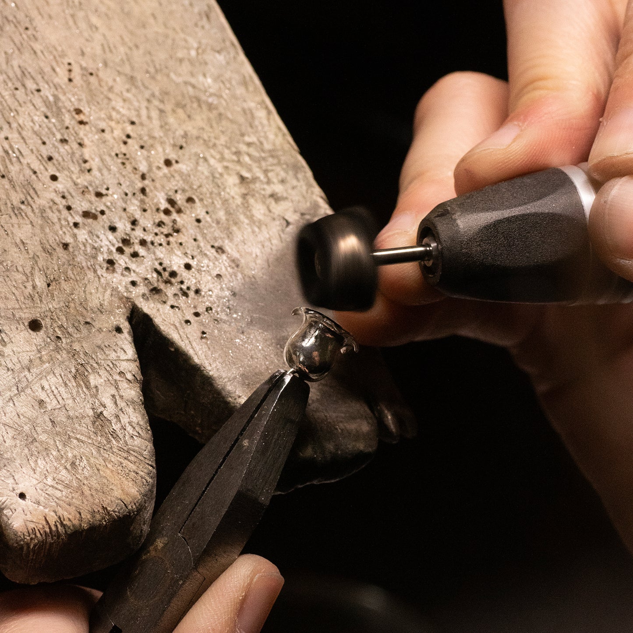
* **the polished silver jewelry piece at pixel x=316, y=345 grip opening (inches):** 0.4
* **camera depth of the polished silver jewelry piece at pixel x=316, y=345 (inches):** 6.3
* **true width of the black polishing wheel at pixel x=338, y=260 (inches):** 0.7
* **length (the black rubber grip at pixel x=513, y=242) (inches):** 1.1
* **camera depth of the black polishing wheel at pixel x=338, y=260 (inches):** 6.2
* **the black rubber grip at pixel x=513, y=242 grip opening (inches):** 0.8
